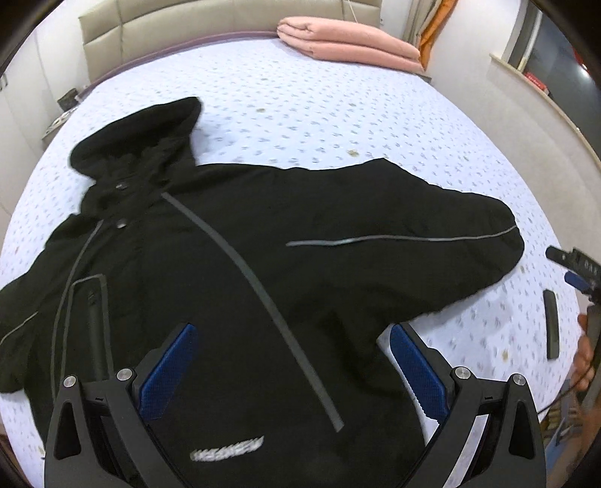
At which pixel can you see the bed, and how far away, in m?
[319, 112], 0.468 m

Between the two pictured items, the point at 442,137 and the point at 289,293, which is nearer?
the point at 289,293

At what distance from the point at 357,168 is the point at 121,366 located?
414 millimetres

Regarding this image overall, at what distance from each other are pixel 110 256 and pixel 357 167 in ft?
1.24

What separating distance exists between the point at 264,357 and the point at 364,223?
192 mm

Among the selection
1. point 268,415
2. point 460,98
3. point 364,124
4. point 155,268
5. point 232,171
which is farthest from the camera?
point 460,98

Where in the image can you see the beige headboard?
(187, 29)

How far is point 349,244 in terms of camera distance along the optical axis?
0.26m

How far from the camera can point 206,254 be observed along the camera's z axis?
251 mm

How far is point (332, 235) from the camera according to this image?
0.27 m

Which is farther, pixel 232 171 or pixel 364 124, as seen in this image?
pixel 364 124

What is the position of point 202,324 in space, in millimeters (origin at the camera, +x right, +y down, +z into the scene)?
(-94, 69, 218)

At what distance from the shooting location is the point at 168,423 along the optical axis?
16.0 cm

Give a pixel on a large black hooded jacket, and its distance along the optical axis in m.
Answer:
(233,270), 0.245 m

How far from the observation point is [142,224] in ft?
0.86

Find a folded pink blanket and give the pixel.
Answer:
(349, 48)

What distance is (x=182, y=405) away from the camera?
0.17m

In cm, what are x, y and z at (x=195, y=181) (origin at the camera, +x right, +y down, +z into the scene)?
(-14.1, -10.6, 29.5)

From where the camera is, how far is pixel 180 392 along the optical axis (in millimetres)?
182

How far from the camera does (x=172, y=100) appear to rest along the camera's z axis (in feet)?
1.61

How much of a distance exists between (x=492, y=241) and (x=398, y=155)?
25.5 centimetres
